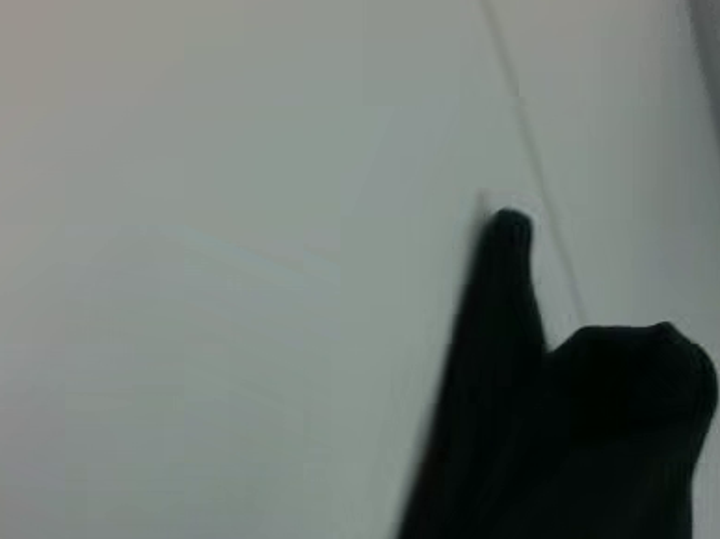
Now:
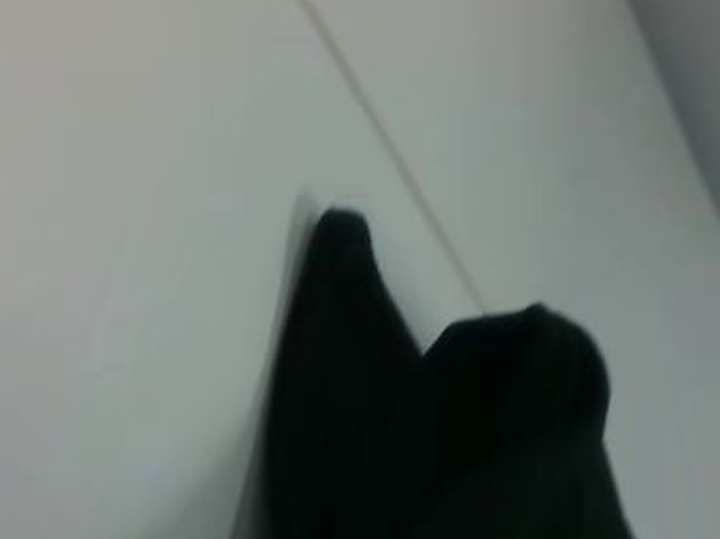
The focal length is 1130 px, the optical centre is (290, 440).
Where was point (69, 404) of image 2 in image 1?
[331, 323]
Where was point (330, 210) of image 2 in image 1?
[504, 210]
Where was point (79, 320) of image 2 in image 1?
[341, 258]
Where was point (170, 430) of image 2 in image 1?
[385, 364]
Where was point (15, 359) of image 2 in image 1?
[305, 277]
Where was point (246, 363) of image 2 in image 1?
[432, 326]
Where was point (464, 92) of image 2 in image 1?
[589, 139]
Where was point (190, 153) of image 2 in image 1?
[415, 143]
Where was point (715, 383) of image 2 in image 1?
out of view
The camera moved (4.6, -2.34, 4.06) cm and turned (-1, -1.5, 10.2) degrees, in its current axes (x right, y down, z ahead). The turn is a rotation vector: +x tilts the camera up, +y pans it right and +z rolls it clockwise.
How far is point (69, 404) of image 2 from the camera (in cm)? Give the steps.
Match in image 1: (331, 323)
Lens distortion: small
Without the rotation = (331, 323) rotated by (1, 1.5, -10.2) degrees = (337, 295)
Shift in x = 337 - 69 = 268 px
Pixels from centre = 337 - 290 = 47 px
Depth = (focal length · move right - pixels from centre · move ahead) / shift = (1130 · 4.6 - 47 · 4.06) / 268 = (5198 - 190.82) / 268 = 5007.18 / 268 = 18.7 cm
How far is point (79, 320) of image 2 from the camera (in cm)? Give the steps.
Match in image 1: (341, 258)
Lens distortion: small
Without the rotation = (341, 258) rotated by (1, 1.5, -10.2) degrees = (336, 229)
Shift in x = 336 - 79 = 257 px
Pixels from centre = 336 - 290 = 46 px
Depth = (focal length · move right - pixels from centre · move ahead) / shift = (1130 · 4.6 - 46 · 4.06) / 257 = (5198 - 186.76) / 257 = 5011.24 / 257 = 19.5 cm
